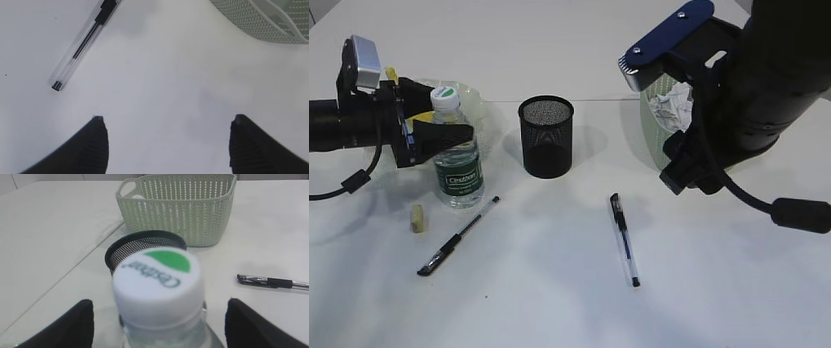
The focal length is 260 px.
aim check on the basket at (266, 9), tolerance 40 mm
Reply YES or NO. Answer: NO
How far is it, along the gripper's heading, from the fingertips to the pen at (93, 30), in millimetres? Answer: 176
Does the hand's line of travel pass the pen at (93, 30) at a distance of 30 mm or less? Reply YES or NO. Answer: NO
